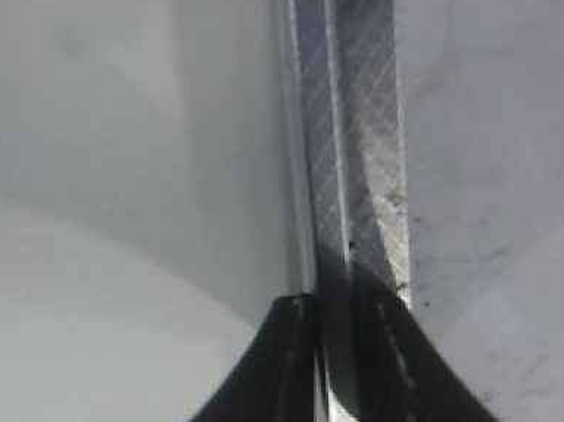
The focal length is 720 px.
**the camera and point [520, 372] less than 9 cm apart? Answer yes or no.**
no

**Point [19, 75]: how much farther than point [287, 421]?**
about 2.2 cm

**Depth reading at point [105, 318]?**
about 12.1 cm

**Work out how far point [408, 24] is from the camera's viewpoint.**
about 10.6 cm

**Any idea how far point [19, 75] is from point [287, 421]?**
about 6.1 cm

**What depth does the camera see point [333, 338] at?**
about 12.1 cm

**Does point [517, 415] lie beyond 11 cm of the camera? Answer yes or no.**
yes

